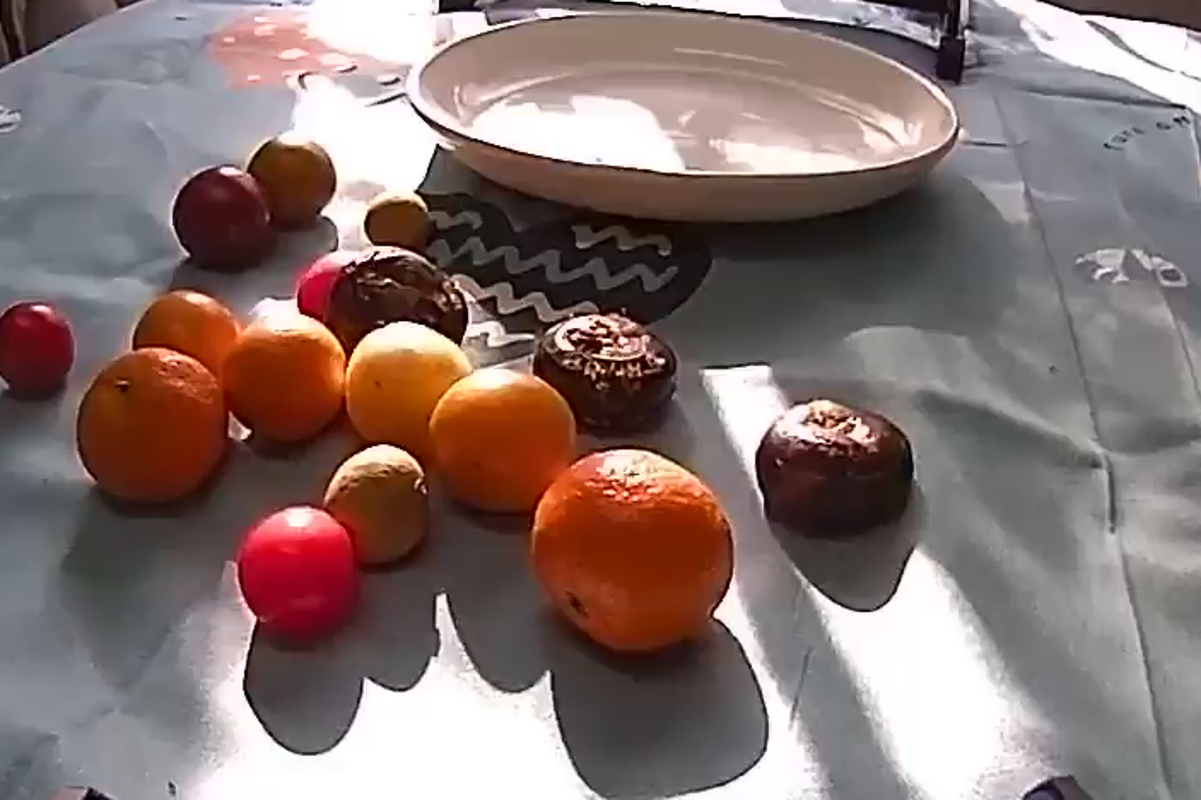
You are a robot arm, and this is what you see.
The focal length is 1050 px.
**Question:** Which way should the camera turn, right or left, for the dark wrinkled fruit at (832, 465) to still be visible after whatever is at the centre of the current view has left the frame?
**Answer:** right

**Question:** If the robot was trying to centre the dark wrinkled fruit at (832, 465), did its aim overshoot to the left?
**Answer:** yes

